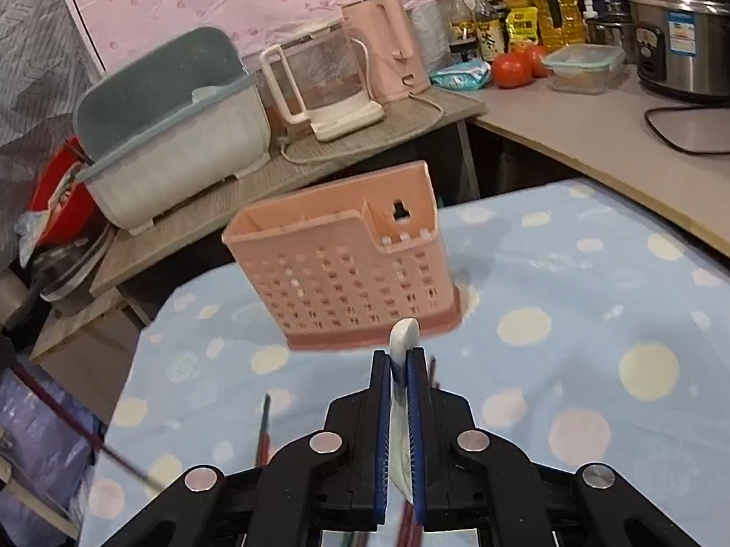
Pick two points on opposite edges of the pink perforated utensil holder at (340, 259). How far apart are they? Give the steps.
Physical size ≈ 15.9 cm
Edges: (320, 186), (360, 345)
Size in pixels = √((360 − 320)² + (345 − 186)²) = 164 px
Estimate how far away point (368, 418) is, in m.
0.083
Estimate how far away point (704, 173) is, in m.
0.396
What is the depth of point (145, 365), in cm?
45.1
